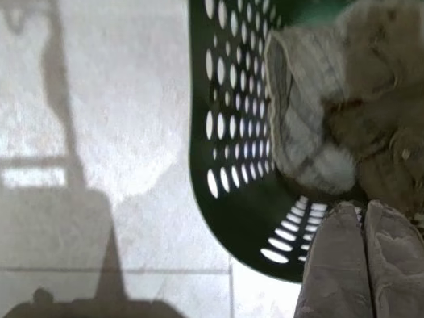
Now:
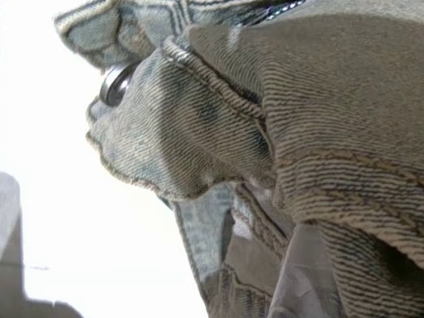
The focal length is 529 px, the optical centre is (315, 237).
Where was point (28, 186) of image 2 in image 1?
[115, 201]
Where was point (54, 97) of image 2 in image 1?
[125, 117]
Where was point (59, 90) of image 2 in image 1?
[129, 110]
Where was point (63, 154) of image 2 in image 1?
[141, 168]
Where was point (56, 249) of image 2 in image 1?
[147, 254]
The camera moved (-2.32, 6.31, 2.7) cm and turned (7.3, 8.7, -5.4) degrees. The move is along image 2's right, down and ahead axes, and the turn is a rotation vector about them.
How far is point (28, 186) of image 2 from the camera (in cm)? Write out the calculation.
Same point in image 1: (115, 201)
Lens distortion: small
Corrected for the turn = (115, 201) rotated by (-7.3, -8.7, 5.4) degrees = (19, 244)
Parallax in y = 244 − 186 = 58 px
Pixels from centre = 244 − 237 = 7 px
Depth = (focal length × move down − pixels from centre × move ahead) ÷ parallax = (529 × 6.31 − 7 × 2.7) ÷ 58 = (3337.99 − 18.9) ÷ 58 = 3319.09 ÷ 58 = 57.2 cm
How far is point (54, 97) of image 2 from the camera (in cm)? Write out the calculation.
Same point in image 1: (125, 117)
Lens distortion: small
Corrected for the turn = (125, 117) rotated by (-7.3, -8.7, 5.4) degrees = (44, 159)
Parallax in y = 159 − 97 = 62 px
Pixels from centre = 159 − 237 = -78 px
Depth = (focal length × move down − pixels from centre × move ahead) ÷ parallax = (529 × 6.31 − (-78) × 2.7) ÷ 62 = (3337.99 − (-210.6)) ÷ 62 = 3548.59 ÷ 62 = 57.2 cm
